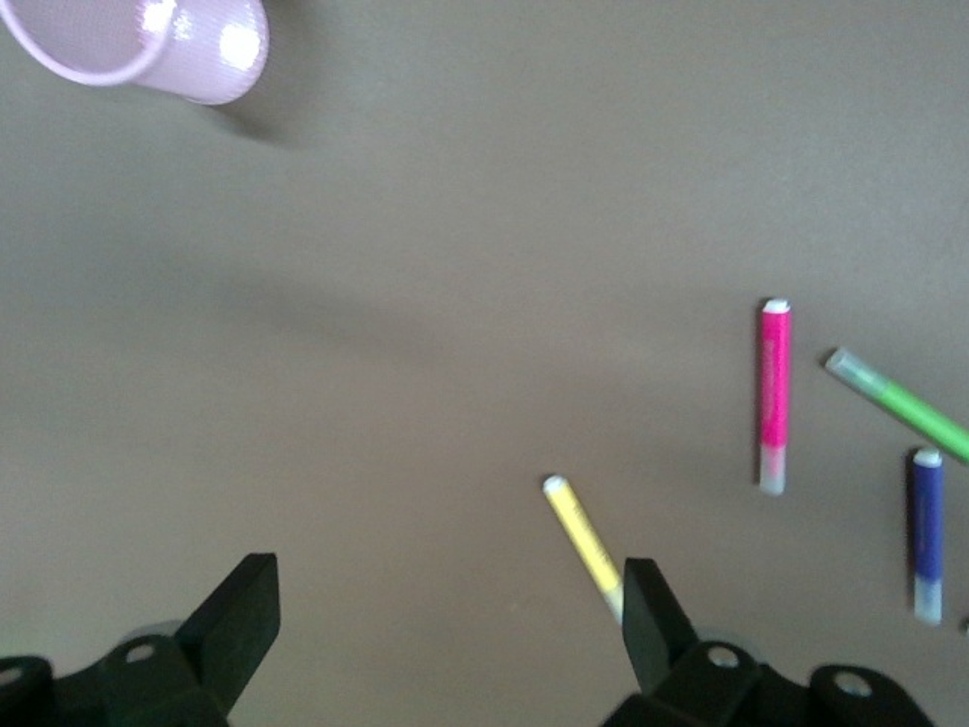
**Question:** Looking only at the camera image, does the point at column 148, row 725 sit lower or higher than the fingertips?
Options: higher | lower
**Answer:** lower

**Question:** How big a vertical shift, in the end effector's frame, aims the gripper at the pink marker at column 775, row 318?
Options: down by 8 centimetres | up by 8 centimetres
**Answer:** up by 8 centimetres

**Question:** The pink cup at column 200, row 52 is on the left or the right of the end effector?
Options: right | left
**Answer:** left

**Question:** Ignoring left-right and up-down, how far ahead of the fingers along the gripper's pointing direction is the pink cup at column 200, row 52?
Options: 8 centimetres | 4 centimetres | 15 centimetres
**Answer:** 15 centimetres

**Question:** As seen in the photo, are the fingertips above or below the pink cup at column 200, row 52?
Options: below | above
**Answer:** below

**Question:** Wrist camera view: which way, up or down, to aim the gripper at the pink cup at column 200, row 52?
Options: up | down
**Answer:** up

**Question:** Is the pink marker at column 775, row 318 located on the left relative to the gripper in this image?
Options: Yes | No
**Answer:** No

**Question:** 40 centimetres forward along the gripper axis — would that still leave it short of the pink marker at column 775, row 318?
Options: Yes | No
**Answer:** No

